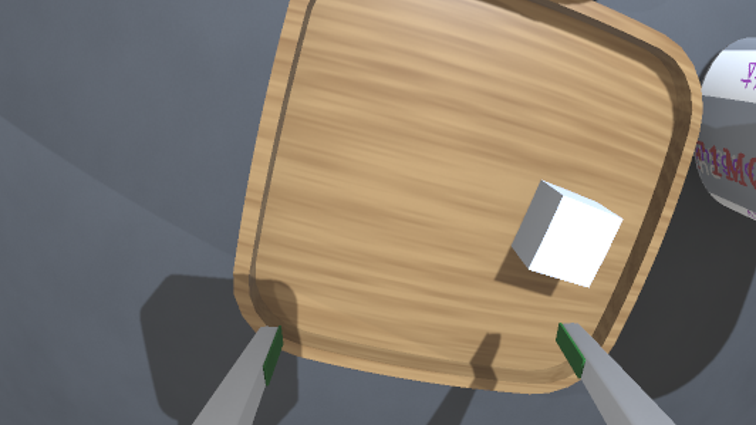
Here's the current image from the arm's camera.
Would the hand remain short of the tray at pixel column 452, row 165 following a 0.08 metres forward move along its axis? Nope
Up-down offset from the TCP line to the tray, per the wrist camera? Up by 0.037 metres
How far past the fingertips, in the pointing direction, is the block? Around 0.016 metres
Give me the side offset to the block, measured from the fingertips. Right by 0.041 metres
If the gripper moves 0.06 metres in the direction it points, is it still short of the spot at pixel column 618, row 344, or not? Nope
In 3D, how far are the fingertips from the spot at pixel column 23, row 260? Around 0.163 metres
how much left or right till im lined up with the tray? Right by 0.010 metres
